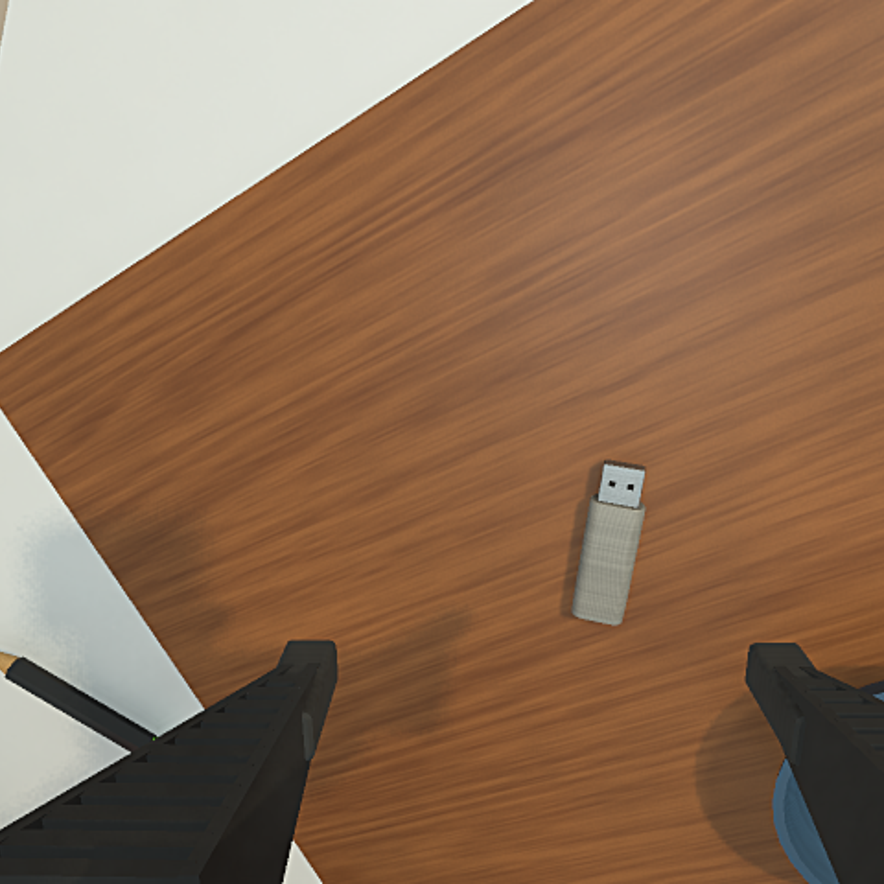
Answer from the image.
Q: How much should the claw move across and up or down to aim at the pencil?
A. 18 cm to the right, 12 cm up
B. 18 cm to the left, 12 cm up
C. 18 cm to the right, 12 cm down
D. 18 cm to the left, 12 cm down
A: D. 18 cm to the left, 12 cm down
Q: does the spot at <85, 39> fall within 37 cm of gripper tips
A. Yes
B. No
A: A. Yes
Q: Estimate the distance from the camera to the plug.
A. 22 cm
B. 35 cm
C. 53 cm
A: A. 22 cm
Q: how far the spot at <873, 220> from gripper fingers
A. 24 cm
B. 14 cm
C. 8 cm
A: B. 14 cm
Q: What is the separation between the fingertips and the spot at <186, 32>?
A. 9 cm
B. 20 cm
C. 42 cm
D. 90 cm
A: B. 20 cm
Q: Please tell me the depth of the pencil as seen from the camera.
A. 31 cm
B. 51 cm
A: A. 31 cm
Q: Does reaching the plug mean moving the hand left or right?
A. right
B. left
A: A. right
